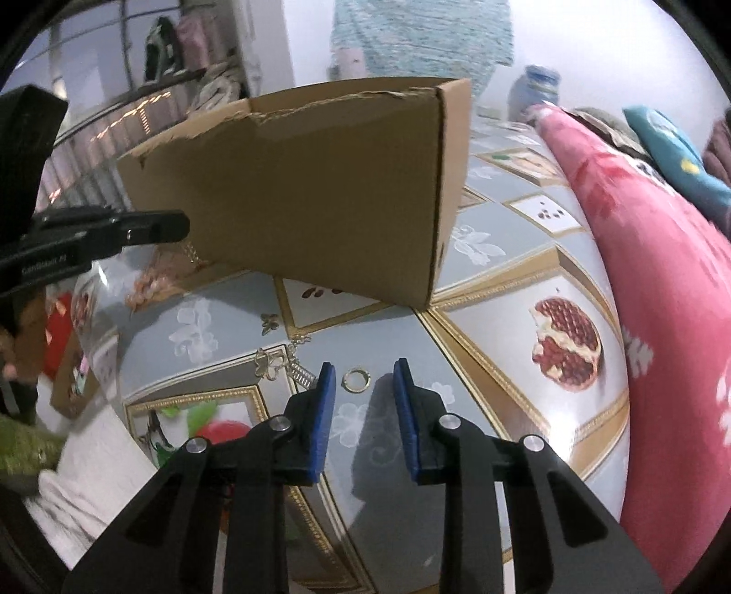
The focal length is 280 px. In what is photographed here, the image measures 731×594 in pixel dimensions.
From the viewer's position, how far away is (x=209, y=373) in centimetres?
13.9

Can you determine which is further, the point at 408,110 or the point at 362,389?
the point at 362,389

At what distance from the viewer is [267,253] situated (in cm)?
17.3

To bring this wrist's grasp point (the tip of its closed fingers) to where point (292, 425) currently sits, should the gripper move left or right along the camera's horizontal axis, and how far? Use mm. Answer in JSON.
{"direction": "left", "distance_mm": 22}

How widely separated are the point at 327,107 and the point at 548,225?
0.211 metres

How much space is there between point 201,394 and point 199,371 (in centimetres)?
1.6

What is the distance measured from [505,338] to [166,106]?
10.033 feet

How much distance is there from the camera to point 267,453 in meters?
0.064

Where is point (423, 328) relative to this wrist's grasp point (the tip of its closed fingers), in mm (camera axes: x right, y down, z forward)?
(32, -22, 19)

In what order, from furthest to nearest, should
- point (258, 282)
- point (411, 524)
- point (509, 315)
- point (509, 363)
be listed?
point (258, 282)
point (509, 315)
point (509, 363)
point (411, 524)

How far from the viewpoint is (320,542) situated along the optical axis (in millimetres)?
82

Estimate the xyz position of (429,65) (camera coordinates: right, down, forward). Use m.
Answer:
(0.488, -1.735, 1.472)

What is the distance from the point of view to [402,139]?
0.090m

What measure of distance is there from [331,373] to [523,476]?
81mm

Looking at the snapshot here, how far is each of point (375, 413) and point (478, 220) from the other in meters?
0.177

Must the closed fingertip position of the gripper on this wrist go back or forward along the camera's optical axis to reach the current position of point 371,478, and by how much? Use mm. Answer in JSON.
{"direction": "back", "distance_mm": 30}

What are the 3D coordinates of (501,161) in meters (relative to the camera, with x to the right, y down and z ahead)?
(0.187, -0.191, 0.312)

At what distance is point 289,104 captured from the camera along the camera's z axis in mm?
291

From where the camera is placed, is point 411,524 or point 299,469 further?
point 411,524

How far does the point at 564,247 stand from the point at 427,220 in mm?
150

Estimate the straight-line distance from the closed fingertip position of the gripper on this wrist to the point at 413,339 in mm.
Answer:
34

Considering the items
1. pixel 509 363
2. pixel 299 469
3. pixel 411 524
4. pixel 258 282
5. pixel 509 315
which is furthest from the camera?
pixel 258 282

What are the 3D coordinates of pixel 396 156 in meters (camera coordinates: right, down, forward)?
(0.013, -0.055, 0.097)

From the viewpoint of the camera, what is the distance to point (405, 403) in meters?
0.091

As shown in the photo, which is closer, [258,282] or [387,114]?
[387,114]

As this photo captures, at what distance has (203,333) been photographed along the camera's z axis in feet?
0.525

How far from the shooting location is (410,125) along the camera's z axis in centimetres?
8.5
